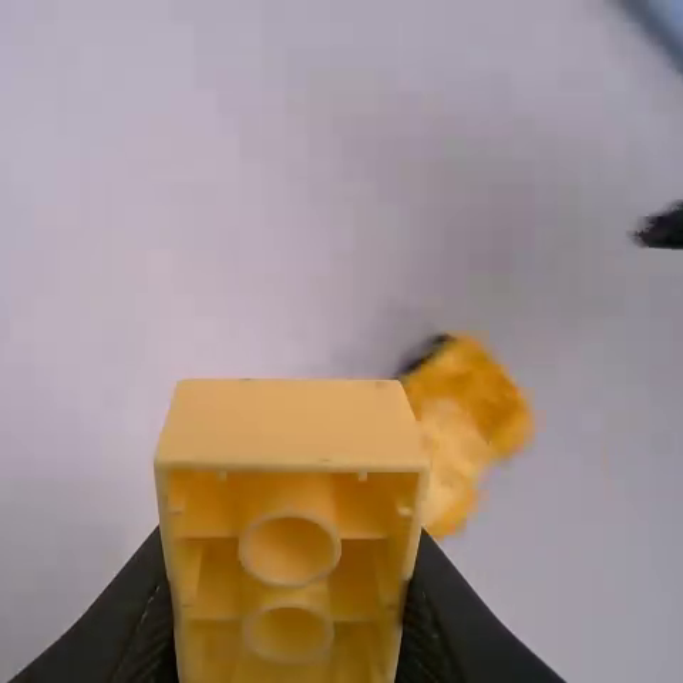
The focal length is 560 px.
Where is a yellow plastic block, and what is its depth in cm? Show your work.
Position in the image: (292, 480)
Opposite edges: (161, 531), (419, 531)
Apparent size = 419 − 161 = 258 px
True size ≈ 3.1 cm
Distance = focal length × true size ÷ apparent size = 560 × 3.1 ÷ 258 = 6.7 cm
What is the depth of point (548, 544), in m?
0.27
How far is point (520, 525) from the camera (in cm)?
26.7
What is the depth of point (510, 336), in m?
0.29
